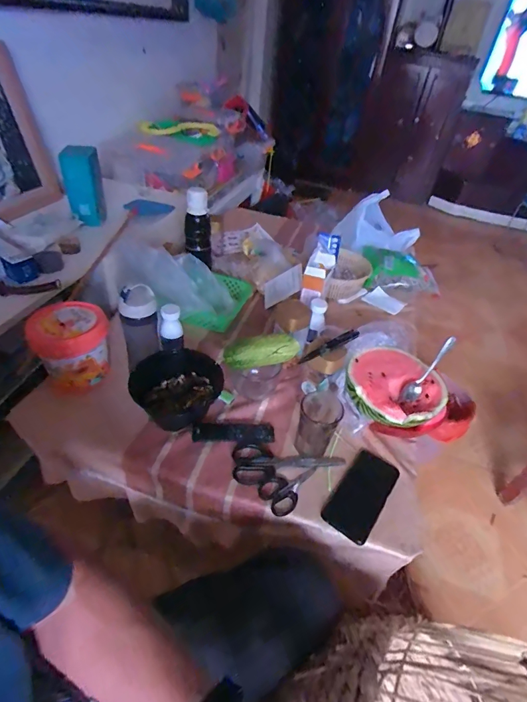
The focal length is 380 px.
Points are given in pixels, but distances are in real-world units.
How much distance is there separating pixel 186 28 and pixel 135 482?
1956 mm

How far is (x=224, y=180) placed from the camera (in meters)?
1.824

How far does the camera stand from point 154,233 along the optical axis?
1129 mm

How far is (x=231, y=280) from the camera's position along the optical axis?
3.255 ft

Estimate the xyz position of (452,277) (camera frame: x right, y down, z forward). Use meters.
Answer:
(1.116, -0.433, 2.236)

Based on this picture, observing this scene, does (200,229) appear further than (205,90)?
No

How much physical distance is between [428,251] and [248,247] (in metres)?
1.736

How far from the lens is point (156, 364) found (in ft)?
2.387

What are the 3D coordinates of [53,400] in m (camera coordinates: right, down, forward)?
(-0.434, 0.102, 0.782)

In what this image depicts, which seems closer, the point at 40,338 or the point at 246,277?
the point at 40,338

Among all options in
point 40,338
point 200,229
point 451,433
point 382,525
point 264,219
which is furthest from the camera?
point 264,219

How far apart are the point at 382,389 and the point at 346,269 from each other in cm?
58.0

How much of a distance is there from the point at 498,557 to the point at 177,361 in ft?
3.264

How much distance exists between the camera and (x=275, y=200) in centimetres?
205.9

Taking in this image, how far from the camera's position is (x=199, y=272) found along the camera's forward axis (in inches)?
37.62

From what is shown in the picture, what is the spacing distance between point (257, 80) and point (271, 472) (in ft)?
8.066

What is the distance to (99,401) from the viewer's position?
84.1 centimetres

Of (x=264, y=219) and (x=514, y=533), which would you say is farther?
(x=264, y=219)

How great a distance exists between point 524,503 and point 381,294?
2.421 ft

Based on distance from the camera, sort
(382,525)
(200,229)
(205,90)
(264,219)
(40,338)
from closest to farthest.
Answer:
(382,525)
(40,338)
(200,229)
(264,219)
(205,90)

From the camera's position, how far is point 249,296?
1.001 meters

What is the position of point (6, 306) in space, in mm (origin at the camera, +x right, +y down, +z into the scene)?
(-513, -89, 755)

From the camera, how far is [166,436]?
69.2cm
